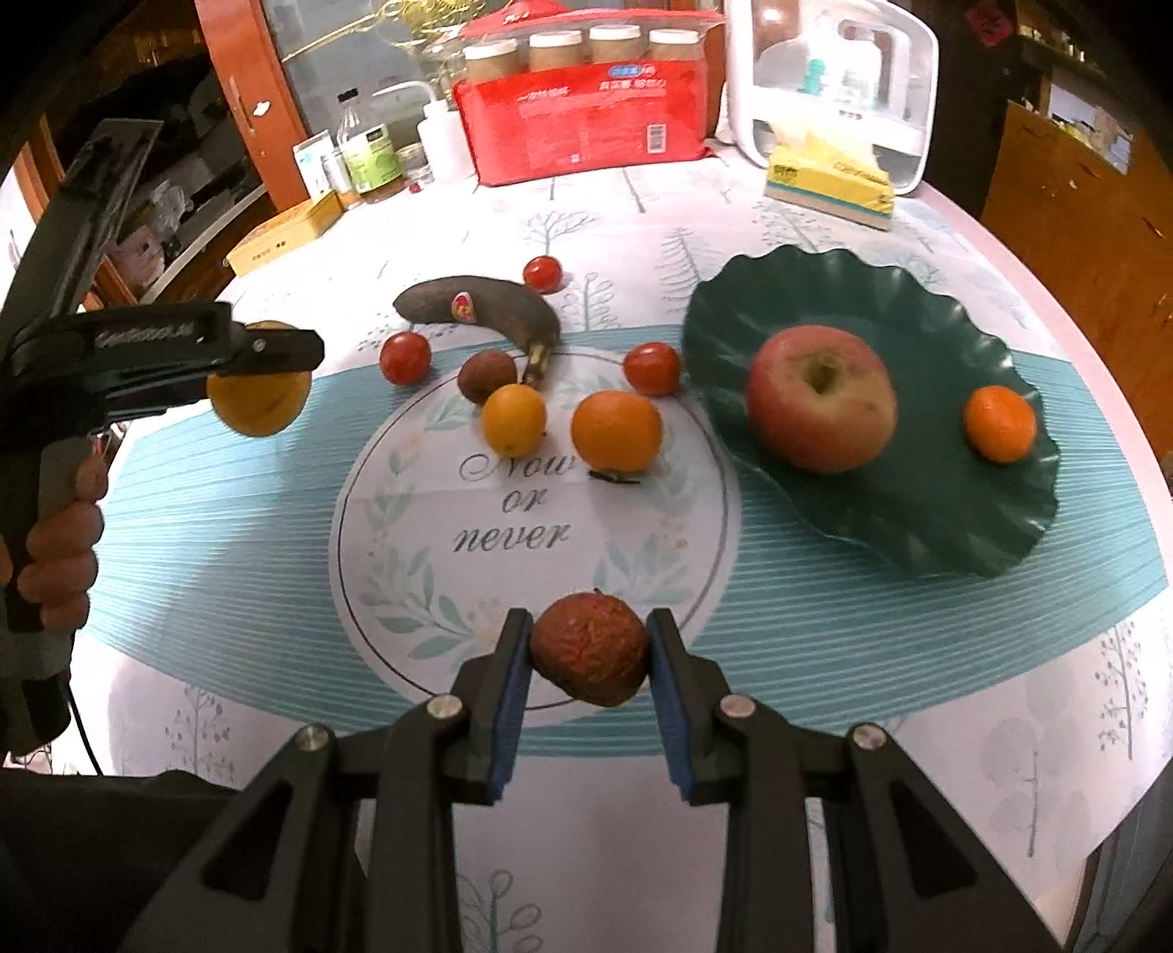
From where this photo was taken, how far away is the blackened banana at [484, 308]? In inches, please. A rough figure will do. 10 inches
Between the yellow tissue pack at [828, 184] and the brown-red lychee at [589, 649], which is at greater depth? the yellow tissue pack
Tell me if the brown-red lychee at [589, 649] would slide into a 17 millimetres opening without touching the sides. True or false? false
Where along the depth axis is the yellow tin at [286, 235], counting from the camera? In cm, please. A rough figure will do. 45 centimetres
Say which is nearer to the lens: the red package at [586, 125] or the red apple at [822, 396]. the red apple
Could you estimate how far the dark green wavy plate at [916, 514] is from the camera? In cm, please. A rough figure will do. 17 centimetres
